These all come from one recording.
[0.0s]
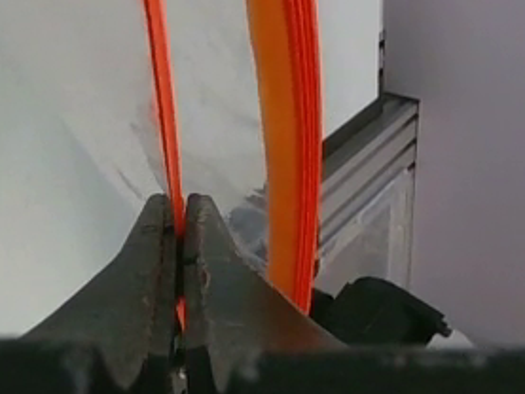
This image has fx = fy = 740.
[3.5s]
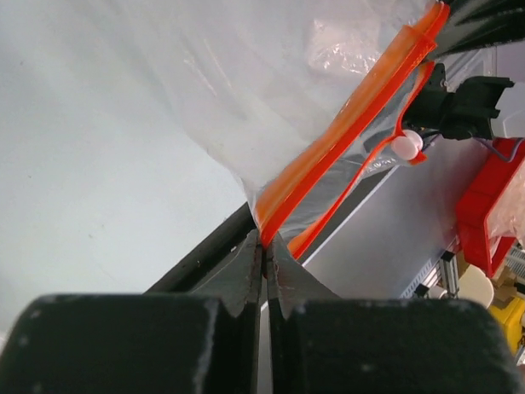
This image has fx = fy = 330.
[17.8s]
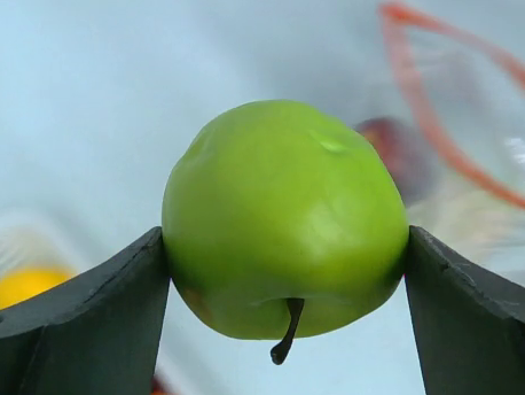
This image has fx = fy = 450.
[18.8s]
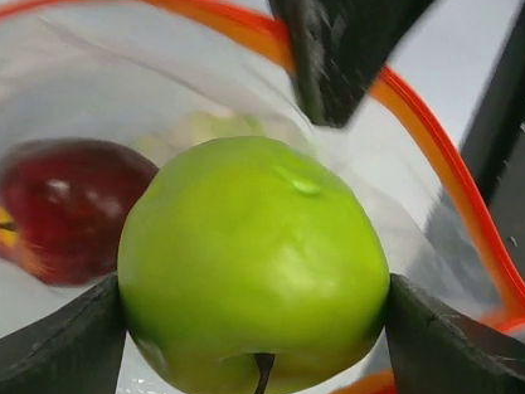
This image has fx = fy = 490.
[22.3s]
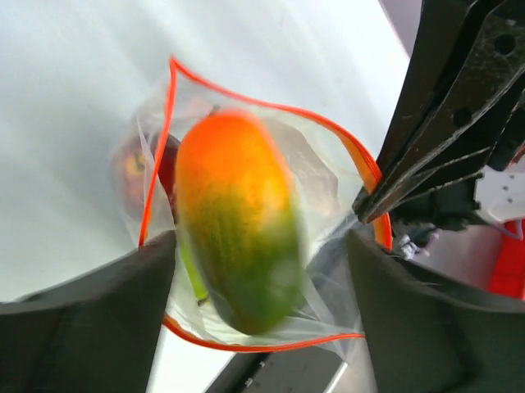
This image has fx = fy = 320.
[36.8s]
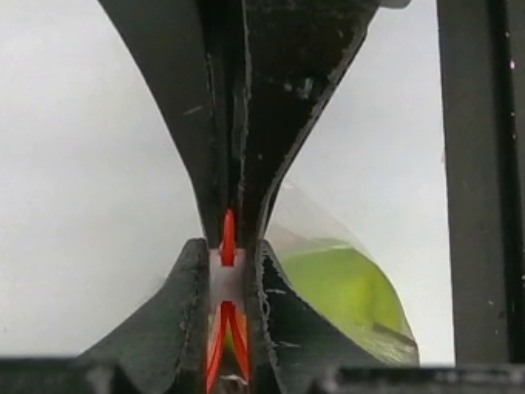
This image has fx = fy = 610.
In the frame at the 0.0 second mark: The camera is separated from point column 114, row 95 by 16 in.
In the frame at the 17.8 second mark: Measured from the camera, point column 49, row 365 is 3 in away.
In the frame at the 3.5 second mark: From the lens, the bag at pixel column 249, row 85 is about 15 in away.
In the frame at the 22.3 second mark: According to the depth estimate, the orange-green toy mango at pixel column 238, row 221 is 6 in from the camera.
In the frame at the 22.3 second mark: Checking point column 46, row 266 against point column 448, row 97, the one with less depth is point column 448, row 97.
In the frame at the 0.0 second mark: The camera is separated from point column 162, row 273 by 4 in.
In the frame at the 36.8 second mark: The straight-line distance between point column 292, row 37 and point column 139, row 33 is 1 in.
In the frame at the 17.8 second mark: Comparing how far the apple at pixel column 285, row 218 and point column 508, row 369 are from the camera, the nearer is point column 508, row 369.
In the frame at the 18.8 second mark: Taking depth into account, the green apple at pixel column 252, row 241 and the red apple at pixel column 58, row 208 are 5 in apart.
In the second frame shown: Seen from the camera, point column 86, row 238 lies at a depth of 13 in.
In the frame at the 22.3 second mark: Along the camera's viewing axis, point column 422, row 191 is 8 in out.
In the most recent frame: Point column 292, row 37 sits 4 in from the camera.
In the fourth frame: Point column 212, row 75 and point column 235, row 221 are 10 in apart.
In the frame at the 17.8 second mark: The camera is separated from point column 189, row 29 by 20 in.
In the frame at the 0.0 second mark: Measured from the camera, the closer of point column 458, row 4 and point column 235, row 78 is point column 235, row 78.
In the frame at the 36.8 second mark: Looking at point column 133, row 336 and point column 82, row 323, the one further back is point column 82, row 323.
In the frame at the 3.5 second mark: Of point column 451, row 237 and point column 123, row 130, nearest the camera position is point column 123, row 130.
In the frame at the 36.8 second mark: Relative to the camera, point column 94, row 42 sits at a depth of 17 in.
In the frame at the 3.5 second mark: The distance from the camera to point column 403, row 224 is 27 in.
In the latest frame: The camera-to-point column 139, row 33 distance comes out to 4 in.
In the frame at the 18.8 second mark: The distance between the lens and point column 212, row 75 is 14 in.
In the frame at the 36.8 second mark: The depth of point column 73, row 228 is 16 in.
